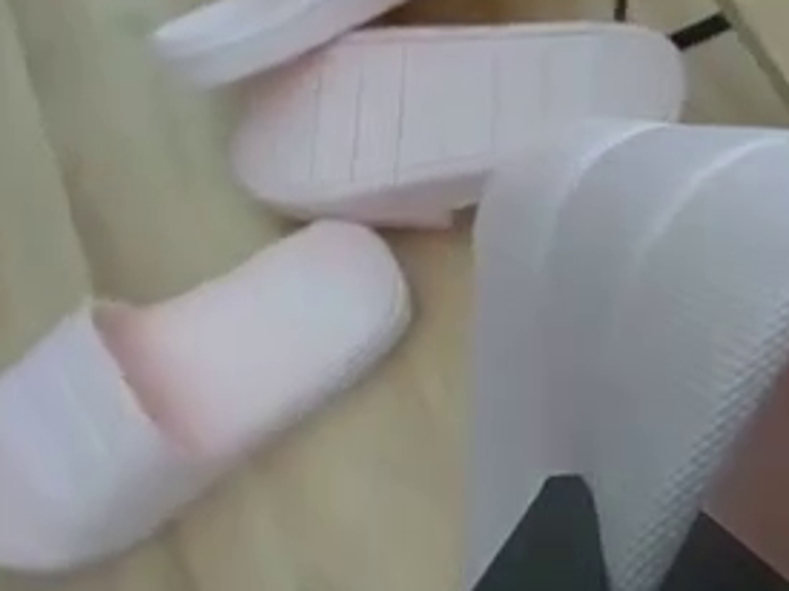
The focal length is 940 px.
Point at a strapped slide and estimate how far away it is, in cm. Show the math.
Location: (147, 394)
Endpoints: (98, 305), (222, 471)
Apparent span = sqrt((222 - 98)^2 + (471 - 305)^2) = 207 px
Actual span: about 9.9 cm
Depth = focal length * actual span / apparent span = 940 * 9.9 / 207 = 45.0 cm
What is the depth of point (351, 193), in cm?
45.7
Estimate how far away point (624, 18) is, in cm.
53.3
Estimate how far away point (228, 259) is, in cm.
50.5
